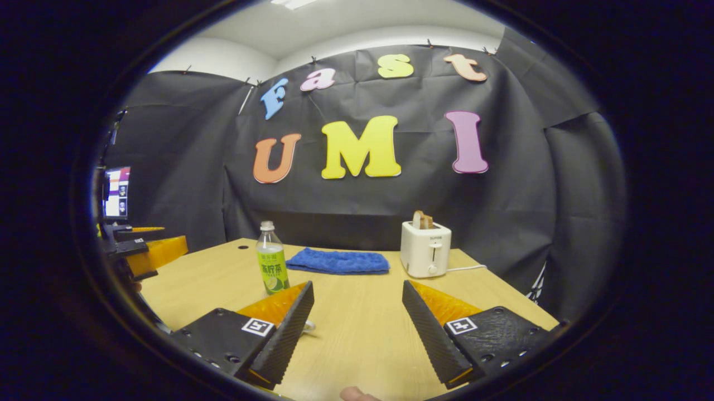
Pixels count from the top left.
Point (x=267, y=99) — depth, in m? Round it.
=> 0.97 metres.
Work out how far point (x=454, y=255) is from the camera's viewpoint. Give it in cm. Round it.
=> Roughly 63 centimetres from the viewpoint.
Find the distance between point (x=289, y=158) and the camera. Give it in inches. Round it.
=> 34 inches from the camera.
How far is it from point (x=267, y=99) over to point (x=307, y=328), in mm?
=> Approximately 1461 millimetres.
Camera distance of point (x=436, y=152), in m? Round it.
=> Close to 0.66 metres.
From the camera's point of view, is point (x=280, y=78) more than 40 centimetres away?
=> Yes.
